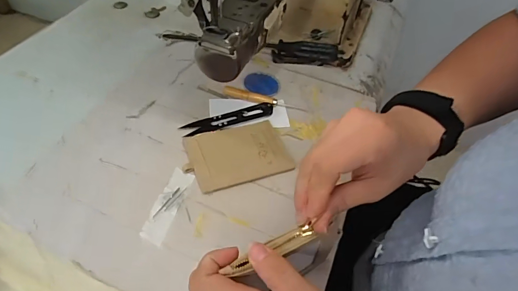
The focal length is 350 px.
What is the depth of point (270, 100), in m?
0.449
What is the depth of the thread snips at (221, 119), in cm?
43.1
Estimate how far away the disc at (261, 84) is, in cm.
47.7
